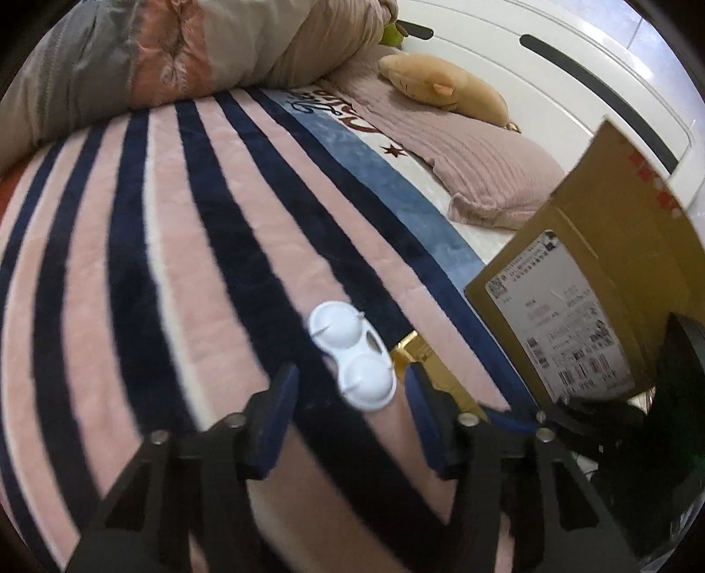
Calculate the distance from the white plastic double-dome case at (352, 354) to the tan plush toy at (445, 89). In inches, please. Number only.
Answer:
15.4
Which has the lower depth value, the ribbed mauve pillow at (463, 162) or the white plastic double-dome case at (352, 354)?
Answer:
white plastic double-dome case
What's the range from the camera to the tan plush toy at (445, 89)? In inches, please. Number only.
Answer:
11.4
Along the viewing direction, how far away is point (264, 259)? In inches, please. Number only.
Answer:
6.3
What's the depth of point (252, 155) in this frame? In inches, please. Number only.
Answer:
8.9
